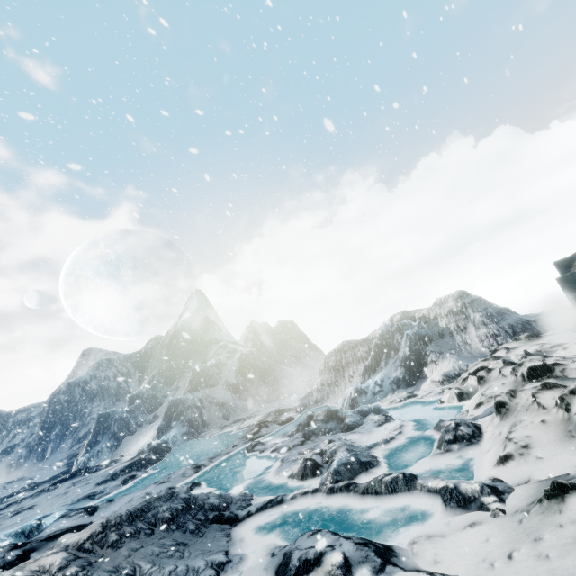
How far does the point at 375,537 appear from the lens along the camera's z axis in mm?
6223

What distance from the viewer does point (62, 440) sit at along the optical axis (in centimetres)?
7288

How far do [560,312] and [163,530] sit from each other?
2710 cm

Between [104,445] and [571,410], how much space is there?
178 feet

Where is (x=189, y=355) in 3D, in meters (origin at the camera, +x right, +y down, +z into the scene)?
(-22.20, 15.31, 64.88)

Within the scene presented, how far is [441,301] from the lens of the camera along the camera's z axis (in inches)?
1002

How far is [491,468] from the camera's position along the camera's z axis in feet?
21.8

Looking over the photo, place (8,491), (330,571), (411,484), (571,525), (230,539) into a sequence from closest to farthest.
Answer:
(571,525) < (330,571) < (411,484) < (230,539) < (8,491)

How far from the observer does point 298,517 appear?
8.19m

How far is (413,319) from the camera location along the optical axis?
2802 cm

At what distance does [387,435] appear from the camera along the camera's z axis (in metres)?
11.9

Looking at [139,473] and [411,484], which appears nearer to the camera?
[411,484]

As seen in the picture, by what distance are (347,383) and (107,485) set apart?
21.6m

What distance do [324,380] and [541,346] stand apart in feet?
64.8

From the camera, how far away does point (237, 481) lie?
45.5 ft

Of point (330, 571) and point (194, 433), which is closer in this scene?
point (330, 571)

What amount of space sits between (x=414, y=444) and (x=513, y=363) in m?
5.67

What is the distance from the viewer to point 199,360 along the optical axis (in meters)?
62.4

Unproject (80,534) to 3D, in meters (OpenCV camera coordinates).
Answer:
(-5.65, 6.70, 7.84)

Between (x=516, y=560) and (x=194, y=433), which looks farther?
(x=194, y=433)

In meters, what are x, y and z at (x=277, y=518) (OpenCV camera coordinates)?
(-0.30, 6.70, 8.36)

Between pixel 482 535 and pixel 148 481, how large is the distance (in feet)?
75.0

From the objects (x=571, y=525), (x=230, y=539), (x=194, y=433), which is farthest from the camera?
(x=194, y=433)
